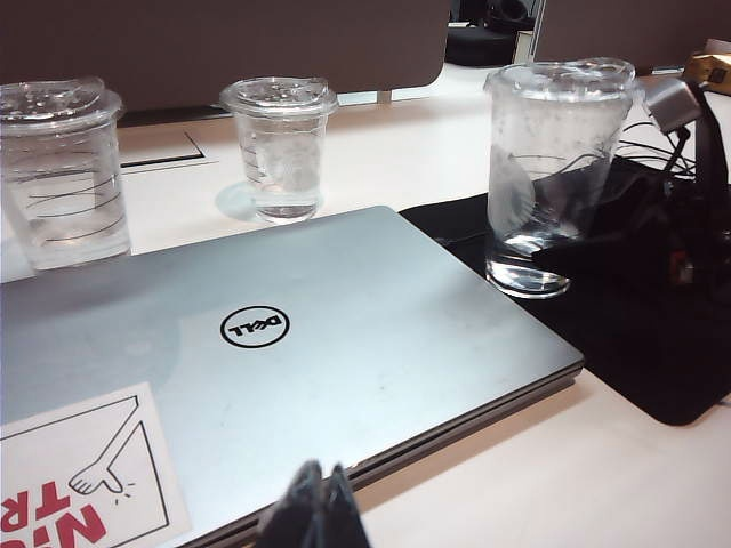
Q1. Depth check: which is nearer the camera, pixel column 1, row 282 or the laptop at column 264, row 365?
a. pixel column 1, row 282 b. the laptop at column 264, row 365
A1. b

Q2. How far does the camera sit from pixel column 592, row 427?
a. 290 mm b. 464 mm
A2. a

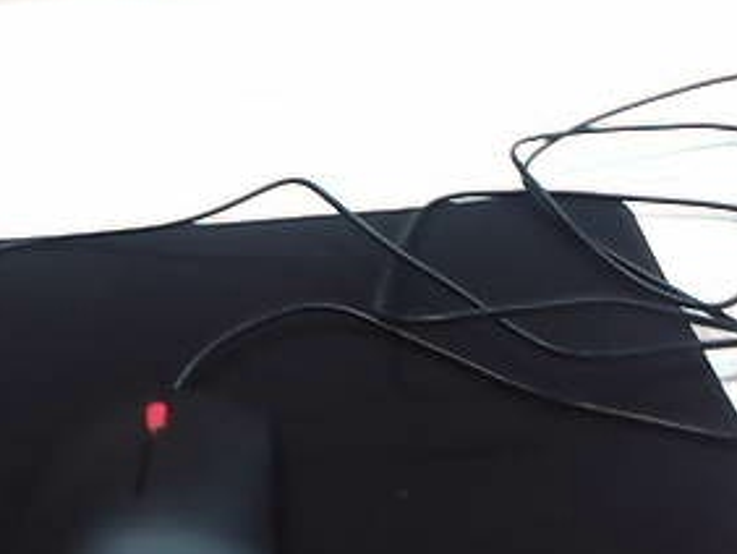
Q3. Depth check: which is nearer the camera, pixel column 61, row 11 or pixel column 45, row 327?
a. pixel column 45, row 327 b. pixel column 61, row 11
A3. a

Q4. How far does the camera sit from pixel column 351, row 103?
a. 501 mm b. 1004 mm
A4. a

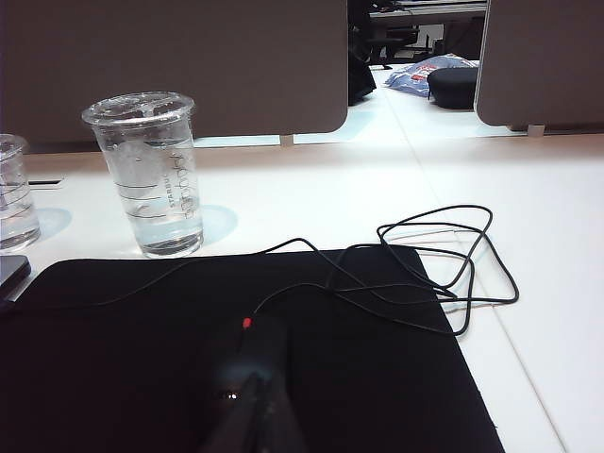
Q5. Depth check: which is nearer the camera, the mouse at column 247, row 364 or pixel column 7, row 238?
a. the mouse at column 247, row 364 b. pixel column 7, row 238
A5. a

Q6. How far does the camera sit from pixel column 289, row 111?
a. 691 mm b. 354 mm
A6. a

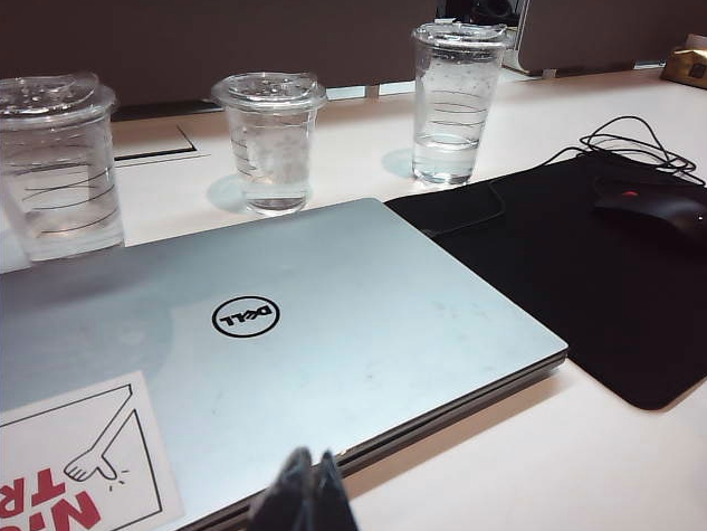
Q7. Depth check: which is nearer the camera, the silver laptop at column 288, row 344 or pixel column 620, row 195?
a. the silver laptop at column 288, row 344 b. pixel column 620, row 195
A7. a

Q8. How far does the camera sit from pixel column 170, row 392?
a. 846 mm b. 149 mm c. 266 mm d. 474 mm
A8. c

